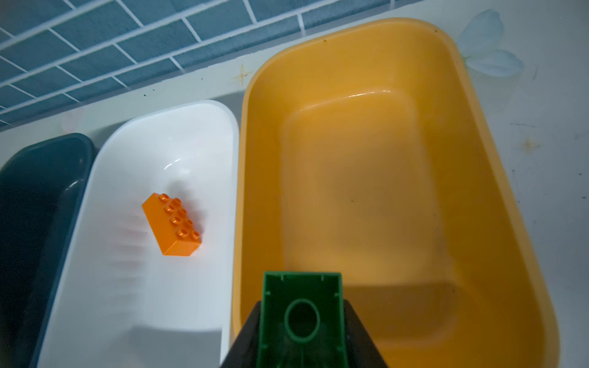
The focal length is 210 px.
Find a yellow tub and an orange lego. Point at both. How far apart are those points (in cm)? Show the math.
Yellow tub: pixel (375, 194), depth ≈ 18.9 cm
Orange lego: pixel (179, 239), depth ≈ 19.5 cm
Difference in the image plane ≈ 18.6 cm
Depth difference = 19.5 - 18.9 = 0.6 cm
Straight-line distance = √(difference in the image plane² + depth difference²) = √(18.6² + 0.6²) = 18.6 cm
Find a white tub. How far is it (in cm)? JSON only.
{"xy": [142, 309], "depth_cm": 21.6}
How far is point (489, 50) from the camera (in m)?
0.206
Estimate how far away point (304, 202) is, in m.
0.204
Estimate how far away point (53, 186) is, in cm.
27.6
